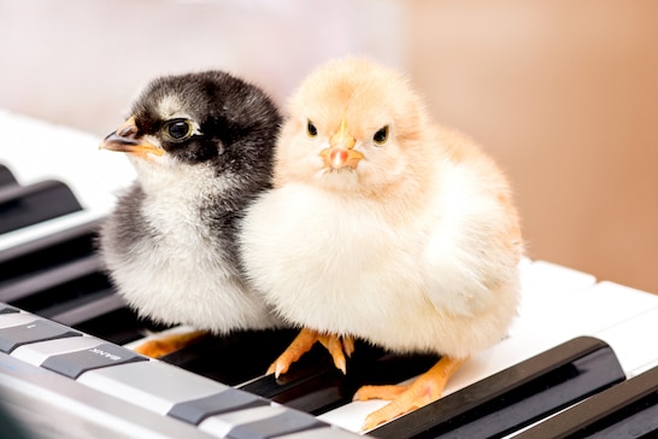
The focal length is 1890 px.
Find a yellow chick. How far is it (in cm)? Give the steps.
Location: (382, 232)
Edges: (321, 69), (440, 394)
Size in pixels = √((440 - 321)² + (394 - 69)²) = 346 px
True size ≈ 8.8 cm
Distance from the camera = focal length · true size / size in pixels = 1890 · 8.8 / 346 = 48.1 cm
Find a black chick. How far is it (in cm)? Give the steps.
Location: (191, 204)
Edges: (174, 349), (205, 71)
Size in pixels = √((205 - 174)² + (349 - 71)²) = 280 px
True size ≈ 7.4 cm
Distance from the camera = focal length · true size / size in pixels = 1890 · 7.4 / 280 = 50.0 cm
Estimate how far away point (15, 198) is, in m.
0.631
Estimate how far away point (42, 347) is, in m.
0.473
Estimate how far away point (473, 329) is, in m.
0.489
